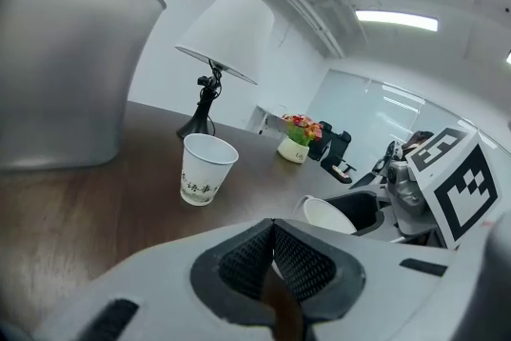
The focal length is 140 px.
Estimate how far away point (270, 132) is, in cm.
324.7
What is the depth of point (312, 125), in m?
0.524
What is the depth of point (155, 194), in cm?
16.2
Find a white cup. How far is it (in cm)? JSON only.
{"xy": [202, 171], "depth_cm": 16.1}
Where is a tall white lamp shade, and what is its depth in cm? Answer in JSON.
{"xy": [231, 34], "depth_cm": 22.0}
